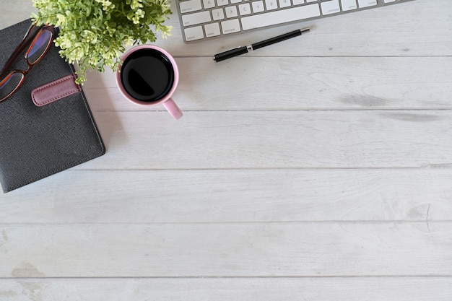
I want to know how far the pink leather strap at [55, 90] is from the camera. approx. 0.868 meters
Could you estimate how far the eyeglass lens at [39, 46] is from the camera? approx. 0.858 meters
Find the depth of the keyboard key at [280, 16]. approx. 0.891 meters
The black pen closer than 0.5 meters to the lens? no
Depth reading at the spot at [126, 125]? approx. 0.906 meters
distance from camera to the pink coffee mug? approx. 0.872 meters
